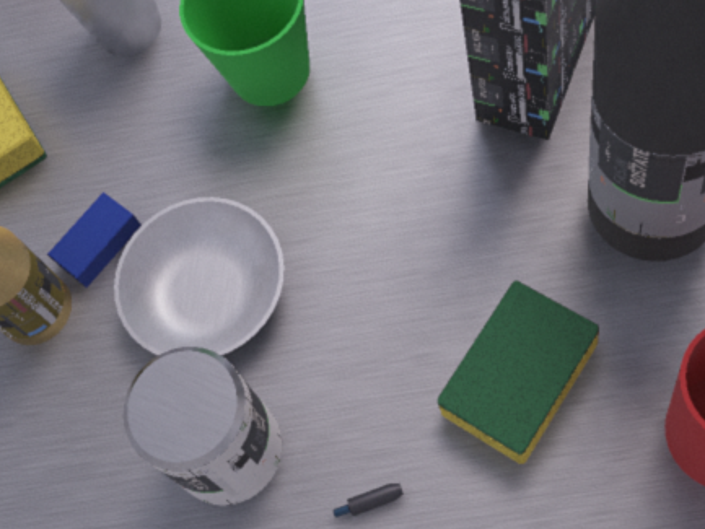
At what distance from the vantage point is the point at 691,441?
2.237 feet

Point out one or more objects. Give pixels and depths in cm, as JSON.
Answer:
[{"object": "box", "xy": [95, 240], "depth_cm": 84.5}, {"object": "plug", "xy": [370, 500], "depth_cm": 75.5}, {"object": "cup", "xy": [249, 17], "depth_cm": 88.6}, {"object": "bowl", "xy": [199, 277], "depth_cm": 83.9}]

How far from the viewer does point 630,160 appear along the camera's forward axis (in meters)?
0.68

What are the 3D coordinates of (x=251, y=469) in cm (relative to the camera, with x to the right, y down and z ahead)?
(-6.2, 12.6, 73.6)

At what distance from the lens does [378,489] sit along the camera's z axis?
2.486 ft

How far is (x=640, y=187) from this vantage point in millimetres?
700

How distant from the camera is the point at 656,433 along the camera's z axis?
29.66 inches

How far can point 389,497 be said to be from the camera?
0.76 meters

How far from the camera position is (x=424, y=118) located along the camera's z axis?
2.833 feet

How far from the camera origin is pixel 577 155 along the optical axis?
83.3cm

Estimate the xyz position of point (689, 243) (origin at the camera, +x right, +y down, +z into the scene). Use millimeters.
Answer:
(219, -14, 775)
